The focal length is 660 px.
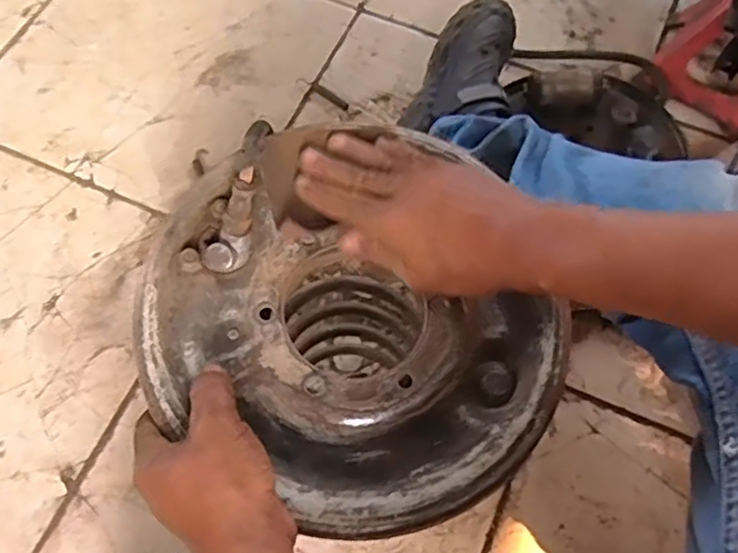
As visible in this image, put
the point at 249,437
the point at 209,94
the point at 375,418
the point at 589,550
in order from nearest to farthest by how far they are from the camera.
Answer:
the point at 249,437, the point at 375,418, the point at 589,550, the point at 209,94

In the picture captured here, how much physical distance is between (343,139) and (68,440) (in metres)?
0.462

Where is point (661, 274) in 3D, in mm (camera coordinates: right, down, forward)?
(146, -1, 333)

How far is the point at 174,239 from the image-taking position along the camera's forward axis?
1.420ft

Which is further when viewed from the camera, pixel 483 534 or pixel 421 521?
pixel 483 534

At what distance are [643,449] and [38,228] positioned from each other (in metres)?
0.732

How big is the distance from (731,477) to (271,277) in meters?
0.311

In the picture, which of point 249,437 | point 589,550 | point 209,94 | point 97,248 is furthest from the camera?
point 209,94

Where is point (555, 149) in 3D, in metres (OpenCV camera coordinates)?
(0.183, -0.124, 0.656)

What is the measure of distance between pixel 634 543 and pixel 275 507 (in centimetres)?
47.4

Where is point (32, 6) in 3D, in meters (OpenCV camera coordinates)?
(-0.467, -0.375, 0.923)

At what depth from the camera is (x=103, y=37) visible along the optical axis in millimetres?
919

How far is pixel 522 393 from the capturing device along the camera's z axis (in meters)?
0.414

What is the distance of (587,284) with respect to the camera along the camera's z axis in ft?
1.170

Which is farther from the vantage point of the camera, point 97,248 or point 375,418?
point 97,248

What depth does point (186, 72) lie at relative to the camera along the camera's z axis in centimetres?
87.5

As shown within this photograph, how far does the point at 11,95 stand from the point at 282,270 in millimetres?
638

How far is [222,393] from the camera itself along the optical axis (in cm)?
37.2

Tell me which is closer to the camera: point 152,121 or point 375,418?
point 375,418

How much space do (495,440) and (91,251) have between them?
1.869 feet

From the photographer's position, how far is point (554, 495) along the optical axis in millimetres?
681

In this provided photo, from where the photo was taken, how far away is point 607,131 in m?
0.821

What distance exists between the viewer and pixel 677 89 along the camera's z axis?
87.0 centimetres
